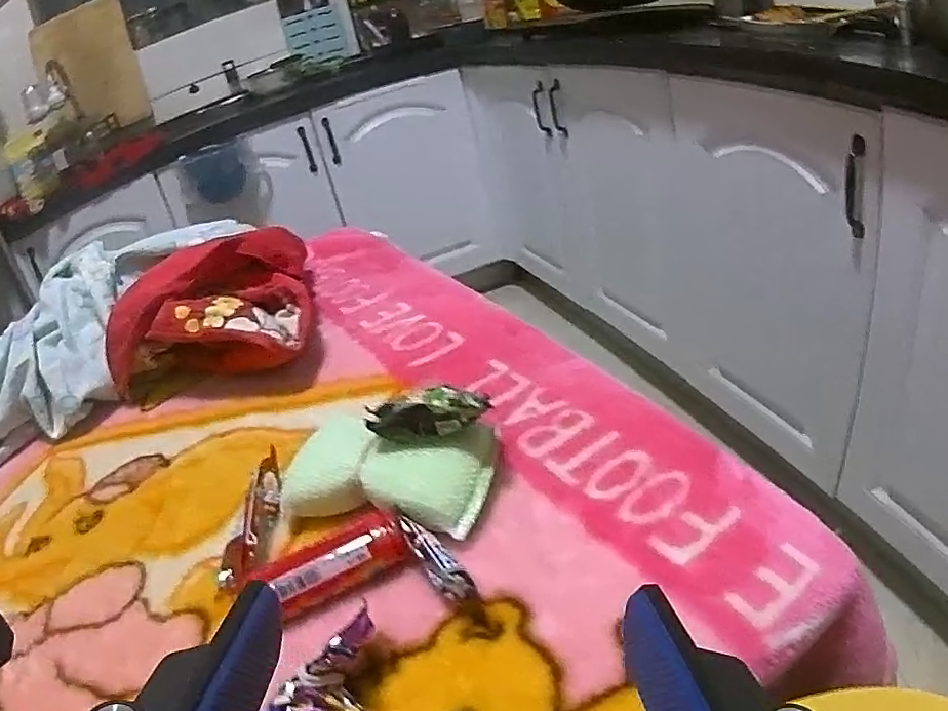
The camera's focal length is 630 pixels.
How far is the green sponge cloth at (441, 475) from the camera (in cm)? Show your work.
True span: about 7.5 cm
Edges: (364, 460), (490, 486)
Span in pixels = sqrt((490 - 364)^2 + (486 - 460)^2) = 129 px
Distance = focal length * true span / span in pixels = 630 * 7.5 / 129 = 36.6 cm
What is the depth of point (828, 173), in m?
0.617
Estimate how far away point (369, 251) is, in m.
0.763
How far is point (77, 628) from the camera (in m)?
0.354
